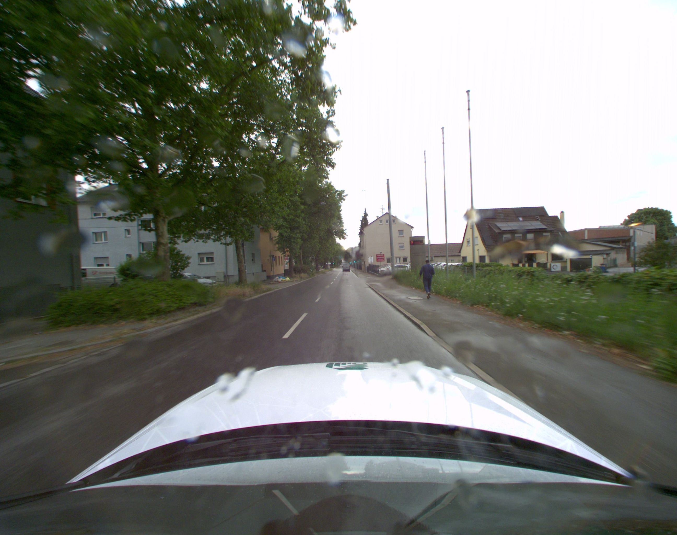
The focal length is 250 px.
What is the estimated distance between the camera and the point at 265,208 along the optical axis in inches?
572

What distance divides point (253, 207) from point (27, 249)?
1011 centimetres

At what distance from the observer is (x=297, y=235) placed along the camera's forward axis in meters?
25.1

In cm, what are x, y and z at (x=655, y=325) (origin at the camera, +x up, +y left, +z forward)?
(-98, -526, 426)

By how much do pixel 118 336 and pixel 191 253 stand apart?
76.6ft

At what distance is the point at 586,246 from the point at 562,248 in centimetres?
1502

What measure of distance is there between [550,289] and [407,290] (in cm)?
729

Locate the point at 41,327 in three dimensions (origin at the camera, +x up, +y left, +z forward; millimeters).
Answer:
(-1936, 9695, 8132)

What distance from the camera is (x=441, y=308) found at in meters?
8.39

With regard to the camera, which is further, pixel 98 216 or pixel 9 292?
pixel 98 216

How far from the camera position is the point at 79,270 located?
45.3 feet

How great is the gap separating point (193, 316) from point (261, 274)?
28.3 meters

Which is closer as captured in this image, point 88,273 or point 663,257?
point 88,273

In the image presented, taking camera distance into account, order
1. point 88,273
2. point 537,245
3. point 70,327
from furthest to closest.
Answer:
1. point 537,245
2. point 88,273
3. point 70,327

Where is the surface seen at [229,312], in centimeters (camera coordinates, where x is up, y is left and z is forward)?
(-163, 401, 893)

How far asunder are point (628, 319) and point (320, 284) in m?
19.6

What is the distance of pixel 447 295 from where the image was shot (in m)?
10.7

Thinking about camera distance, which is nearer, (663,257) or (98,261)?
(663,257)

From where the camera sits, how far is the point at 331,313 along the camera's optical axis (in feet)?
27.7

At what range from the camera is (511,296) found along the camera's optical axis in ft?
22.8

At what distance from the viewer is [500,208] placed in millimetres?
42216

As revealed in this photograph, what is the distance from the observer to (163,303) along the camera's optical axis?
7.22m

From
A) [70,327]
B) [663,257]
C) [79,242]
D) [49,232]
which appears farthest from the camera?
[663,257]
